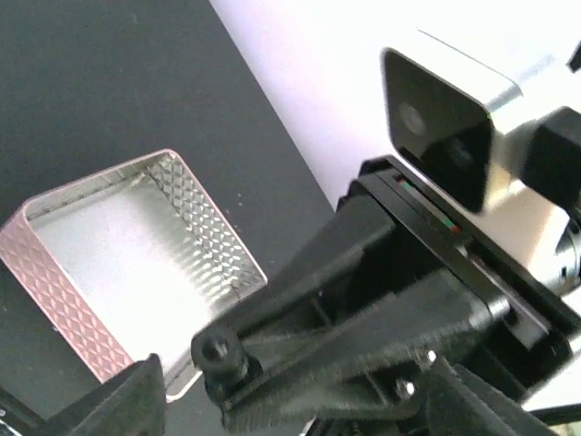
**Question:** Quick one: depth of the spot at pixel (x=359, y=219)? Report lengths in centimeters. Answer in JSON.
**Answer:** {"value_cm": 15}

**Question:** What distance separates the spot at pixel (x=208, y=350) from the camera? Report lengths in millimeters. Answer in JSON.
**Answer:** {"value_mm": 113}

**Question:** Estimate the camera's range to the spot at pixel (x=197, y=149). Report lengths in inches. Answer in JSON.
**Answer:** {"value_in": 21}

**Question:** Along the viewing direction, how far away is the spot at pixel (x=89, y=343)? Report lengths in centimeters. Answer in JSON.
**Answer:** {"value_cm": 30}

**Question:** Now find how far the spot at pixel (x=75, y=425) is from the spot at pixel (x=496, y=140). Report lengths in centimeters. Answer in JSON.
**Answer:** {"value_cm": 10}

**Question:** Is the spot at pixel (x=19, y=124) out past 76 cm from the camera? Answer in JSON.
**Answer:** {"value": false}

